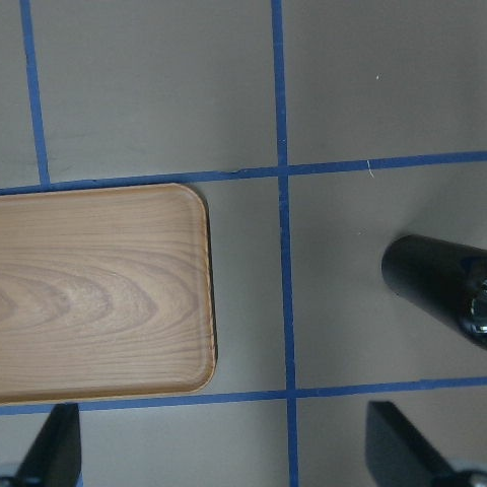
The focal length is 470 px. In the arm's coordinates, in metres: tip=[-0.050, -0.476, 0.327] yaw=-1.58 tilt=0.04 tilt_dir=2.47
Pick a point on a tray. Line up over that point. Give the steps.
Tray: at (69, 294)
Where the gripper would land: (203, 257)
Offset right in the picture ≈ -0.142 m
Offset up in the picture ≈ -0.040 m
Picture right, in the arm's axes = (cos(yaw), sin(yaw)) = (cos(-1.58), sin(-1.58)) = (-0.009, -1.000)
Picture up, in the arm's axes = (-sin(yaw), cos(yaw)) = (1.000, -0.009)
Move = offset right × picture right + offset up × picture up = -0.142 × (-0.009, -1.000) + (-0.040) × (1.000, -0.009) = (-0.039, 0.142) m
New position = tip + move = (-0.050, -0.476) + (-0.039, 0.142) = (-0.089, -0.334) m
Distance to move = √((-0.039)² + 0.142²) = 0.147 m
Lined up to begin with (within 0.02 m)? 0.147 ≥ 0.02, so no
